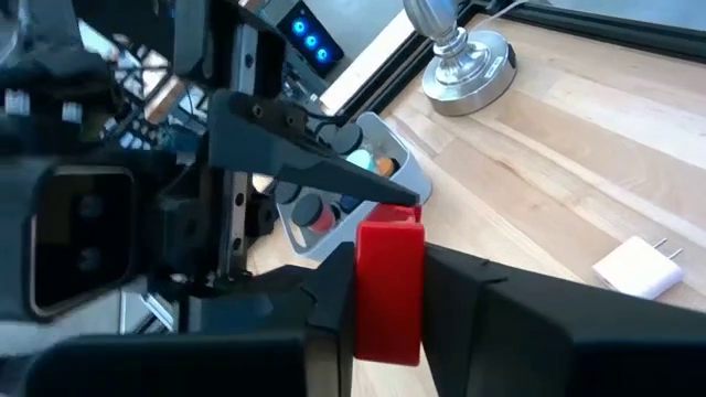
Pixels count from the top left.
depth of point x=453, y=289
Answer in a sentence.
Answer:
The depth is 0.070 metres.
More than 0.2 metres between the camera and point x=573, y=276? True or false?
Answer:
True
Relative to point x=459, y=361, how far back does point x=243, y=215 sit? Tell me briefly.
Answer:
Around 0.096 metres, I think.
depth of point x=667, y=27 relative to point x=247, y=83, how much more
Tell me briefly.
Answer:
0.222 metres more distance.
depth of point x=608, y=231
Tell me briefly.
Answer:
0.333 metres or so.
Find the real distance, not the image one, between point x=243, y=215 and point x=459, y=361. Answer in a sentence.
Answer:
My estimate is 0.120 metres.
